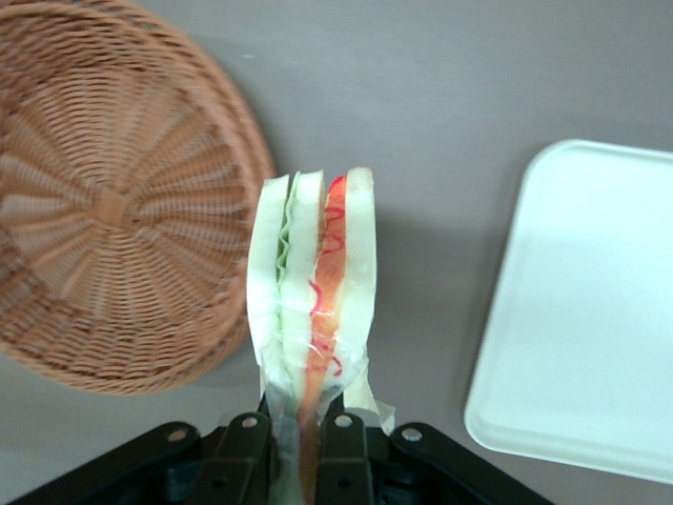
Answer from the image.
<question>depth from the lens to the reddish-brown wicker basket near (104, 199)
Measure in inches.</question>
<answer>around 13.1 inches</answer>
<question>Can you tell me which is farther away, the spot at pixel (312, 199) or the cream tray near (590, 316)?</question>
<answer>the cream tray near (590, 316)</answer>
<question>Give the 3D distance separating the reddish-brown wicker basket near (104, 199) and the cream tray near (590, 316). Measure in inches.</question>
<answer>around 16.1 inches</answer>
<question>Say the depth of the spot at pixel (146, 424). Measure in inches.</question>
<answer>around 15.8 inches</answer>
